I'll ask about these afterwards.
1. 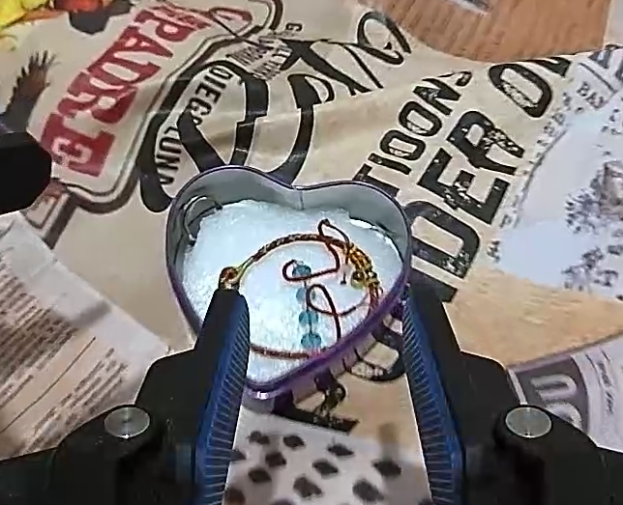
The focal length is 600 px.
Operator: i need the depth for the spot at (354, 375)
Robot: Approximately 24.2 centimeters
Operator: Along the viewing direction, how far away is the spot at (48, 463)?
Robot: Approximately 7.7 centimeters
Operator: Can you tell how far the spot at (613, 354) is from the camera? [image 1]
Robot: Approximately 21.1 centimeters
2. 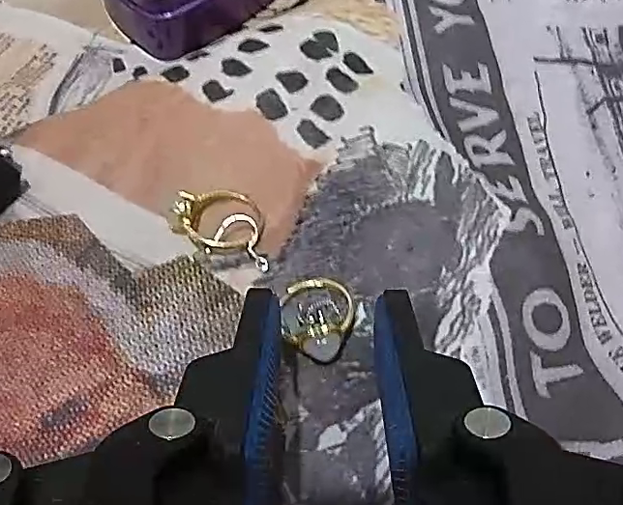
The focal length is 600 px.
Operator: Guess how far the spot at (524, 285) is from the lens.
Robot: Approximately 14.4 centimeters
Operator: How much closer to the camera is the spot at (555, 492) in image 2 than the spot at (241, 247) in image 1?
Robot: 18.3 centimeters
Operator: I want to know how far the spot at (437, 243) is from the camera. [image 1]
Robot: Approximately 27.4 centimeters
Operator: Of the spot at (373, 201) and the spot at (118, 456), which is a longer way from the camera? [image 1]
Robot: The spot at (373, 201)
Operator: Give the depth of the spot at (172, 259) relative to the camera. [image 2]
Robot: Approximately 15.0 centimeters
